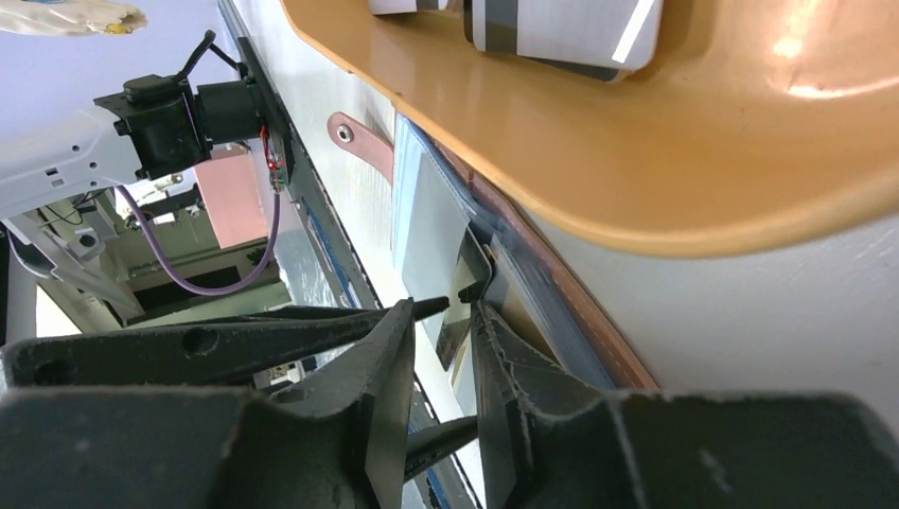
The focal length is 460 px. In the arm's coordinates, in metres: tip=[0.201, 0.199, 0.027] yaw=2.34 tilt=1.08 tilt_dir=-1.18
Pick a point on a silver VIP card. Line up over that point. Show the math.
Silver VIP card: pixel (579, 34)
Where the gripper would land: (500, 287)
Gap right in the image ≈ 0.035 m
Gap up in the image ≈ 0.084 m
Image right, in the arm's axes = (cos(yaw), sin(yaw)) = (cos(2.34), sin(2.34)) = (-0.696, 0.718)
Image up, in the arm's axes = (-sin(yaw), cos(yaw)) = (-0.718, -0.696)
Move = gap right × image right + gap up × image up = 0.035 × (-0.696, 0.718) + 0.084 × (-0.718, -0.696) = (-0.085, -0.033) m
Target = tip + move = (0.201, 0.199) + (-0.085, -0.033) = (0.116, 0.166) m
Distance to move = √((-0.085)² + (-0.033)²) = 0.091 m
Lined up to begin with (within 0.02 m)? 0.091 ≥ 0.02, so no
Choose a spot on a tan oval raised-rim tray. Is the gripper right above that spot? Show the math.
Tan oval raised-rim tray: pixel (722, 156)
Where the gripper would land: (500, 287)
Gap right in the image ≈ 0.067 m
Gap up in the image ≈ 0.070 m
Image right, in the arm's axes = (cos(yaw), sin(yaw)) = (cos(2.34), sin(2.34)) = (-0.696, 0.718)
Image up, in the arm's axes = (-sin(yaw), cos(yaw)) = (-0.718, -0.696)
Move = gap right × image right + gap up × image up = 0.067 × (-0.696, 0.718) + 0.070 × (-0.718, -0.696) = (-0.097, -0.001) m
Target = tip + move = (0.201, 0.199) + (-0.097, -0.001) = (0.104, 0.198) m
Distance to move = √((-0.097)² + (-0.001)²) = 0.097 m
Lined up (within 0.02 m)? 0.097 ≥ 0.02, so no
